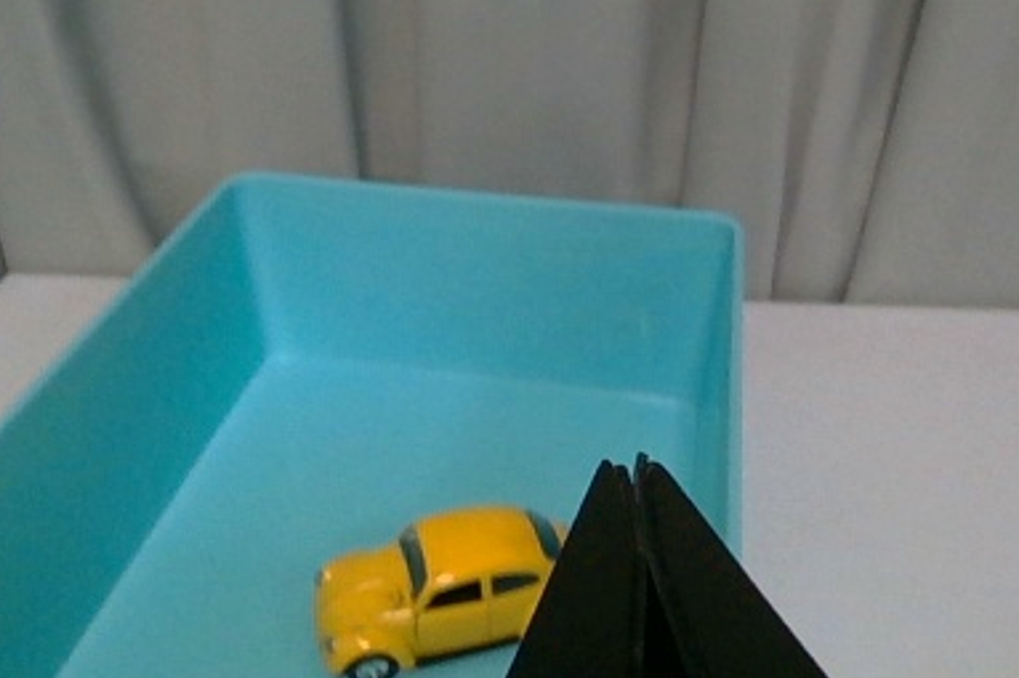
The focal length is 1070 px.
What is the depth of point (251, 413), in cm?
50.2
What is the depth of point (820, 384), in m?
0.531
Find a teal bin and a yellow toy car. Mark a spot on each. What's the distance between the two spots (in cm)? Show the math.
Teal bin: pixel (70, 671), depth ~ 37.9 cm
Yellow toy car: pixel (453, 588), depth ~ 36.1 cm
Offset in the image plane ~ 14.4 cm
Depth offset = 37.9 - 36.1 = 1.8 cm
Straight-line distance = sqrt(offset in the image plane**2 + depth offset**2) = sqrt(14.4**2 + 1.8**2) = 14.5 cm
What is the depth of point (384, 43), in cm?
51.6
